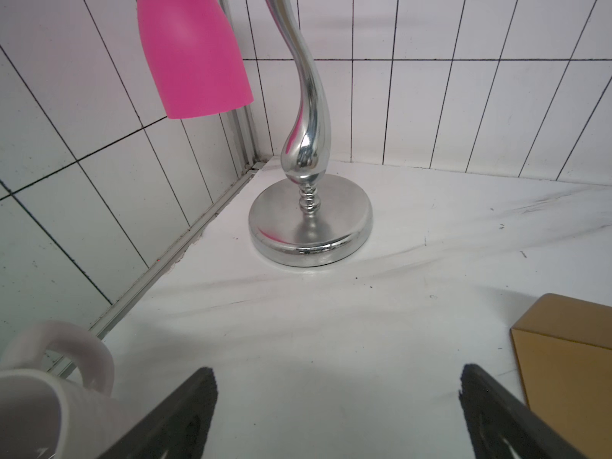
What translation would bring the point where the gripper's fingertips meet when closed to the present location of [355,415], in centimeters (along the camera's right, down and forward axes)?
(2.4, 6.1, 6.8)

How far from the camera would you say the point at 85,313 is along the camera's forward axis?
295mm

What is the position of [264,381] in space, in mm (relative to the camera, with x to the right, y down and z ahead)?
(-29, 101, 185)

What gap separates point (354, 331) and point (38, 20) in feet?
1.175

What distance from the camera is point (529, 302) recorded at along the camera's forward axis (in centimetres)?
20.6

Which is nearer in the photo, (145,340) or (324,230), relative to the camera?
(145,340)

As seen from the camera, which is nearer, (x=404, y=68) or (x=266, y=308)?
(x=266, y=308)

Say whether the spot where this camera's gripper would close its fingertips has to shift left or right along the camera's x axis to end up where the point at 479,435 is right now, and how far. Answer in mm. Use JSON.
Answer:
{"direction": "right", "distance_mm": 48}

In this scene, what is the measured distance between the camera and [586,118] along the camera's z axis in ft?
1.017

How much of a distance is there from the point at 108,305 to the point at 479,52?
0.541m

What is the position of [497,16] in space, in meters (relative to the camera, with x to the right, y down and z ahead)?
(0.231, -0.241, 0.292)

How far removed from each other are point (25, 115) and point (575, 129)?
1.997 ft

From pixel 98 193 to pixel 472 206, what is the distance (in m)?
0.431

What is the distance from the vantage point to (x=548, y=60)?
29.7 cm

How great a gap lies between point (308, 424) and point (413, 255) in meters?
0.173

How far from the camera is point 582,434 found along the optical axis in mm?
137

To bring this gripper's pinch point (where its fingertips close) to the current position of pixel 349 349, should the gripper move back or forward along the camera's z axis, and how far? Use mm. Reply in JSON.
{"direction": "forward", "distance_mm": 102}

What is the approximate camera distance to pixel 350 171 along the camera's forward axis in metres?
0.390

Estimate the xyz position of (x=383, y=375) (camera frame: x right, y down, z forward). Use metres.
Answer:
(0.056, 0.097, 0.179)

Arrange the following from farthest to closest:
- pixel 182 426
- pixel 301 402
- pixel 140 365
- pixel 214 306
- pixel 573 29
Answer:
pixel 573 29
pixel 214 306
pixel 140 365
pixel 301 402
pixel 182 426

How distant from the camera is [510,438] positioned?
6.4 centimetres

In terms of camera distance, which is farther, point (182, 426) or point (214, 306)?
point (214, 306)

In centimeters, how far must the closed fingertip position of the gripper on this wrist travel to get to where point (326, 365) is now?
10.4

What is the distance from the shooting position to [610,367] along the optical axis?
160mm

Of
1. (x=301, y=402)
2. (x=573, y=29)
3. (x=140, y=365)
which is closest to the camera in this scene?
(x=301, y=402)

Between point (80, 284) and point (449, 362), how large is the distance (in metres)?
0.360

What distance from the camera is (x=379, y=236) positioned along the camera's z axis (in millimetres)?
284
